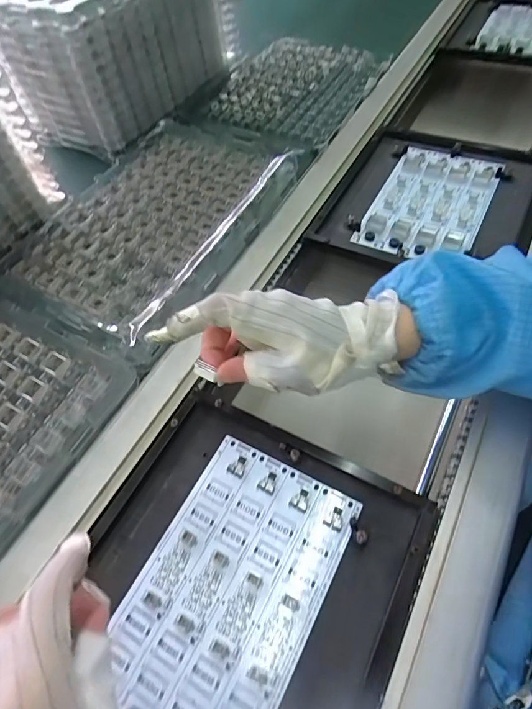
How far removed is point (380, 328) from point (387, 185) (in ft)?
1.084

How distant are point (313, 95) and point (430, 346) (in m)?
0.535

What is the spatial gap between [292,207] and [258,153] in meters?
0.092

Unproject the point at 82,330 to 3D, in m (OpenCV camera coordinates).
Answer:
(-0.177, -0.023, 0.402)

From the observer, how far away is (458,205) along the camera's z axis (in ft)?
1.680

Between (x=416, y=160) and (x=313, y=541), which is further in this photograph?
(x=416, y=160)

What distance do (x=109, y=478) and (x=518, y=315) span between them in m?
0.337

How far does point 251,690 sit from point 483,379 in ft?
0.854

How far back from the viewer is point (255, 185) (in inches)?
19.81

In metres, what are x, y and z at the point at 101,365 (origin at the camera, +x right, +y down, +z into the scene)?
(-0.153, 0.011, 0.388)

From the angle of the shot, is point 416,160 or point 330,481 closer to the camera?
point 330,481

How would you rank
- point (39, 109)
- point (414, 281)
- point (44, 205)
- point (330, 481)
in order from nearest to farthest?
point (414, 281)
point (330, 481)
point (44, 205)
point (39, 109)

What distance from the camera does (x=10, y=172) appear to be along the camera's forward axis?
0.478 metres

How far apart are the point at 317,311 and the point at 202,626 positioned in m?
0.237

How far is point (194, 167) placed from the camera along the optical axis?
1.776 feet

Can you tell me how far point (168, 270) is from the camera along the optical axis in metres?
0.448

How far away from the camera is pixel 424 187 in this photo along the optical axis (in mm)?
540

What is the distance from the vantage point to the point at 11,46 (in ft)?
1.733

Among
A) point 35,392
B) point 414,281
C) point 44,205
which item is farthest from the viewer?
point 44,205

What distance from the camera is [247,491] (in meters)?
0.346

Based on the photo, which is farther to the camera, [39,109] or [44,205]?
[39,109]

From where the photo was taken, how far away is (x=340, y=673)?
28.4 centimetres

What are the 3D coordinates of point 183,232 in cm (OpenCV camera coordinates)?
(-9.5, -14.0, 47.7)
